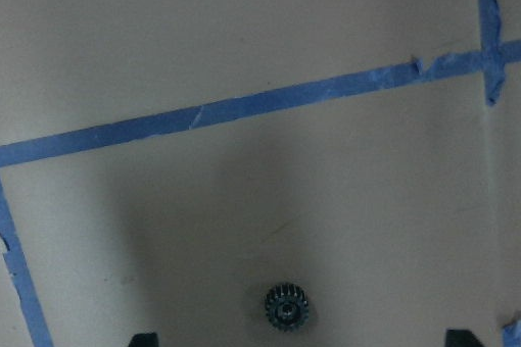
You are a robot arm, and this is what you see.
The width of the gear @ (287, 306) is 2.1 cm.
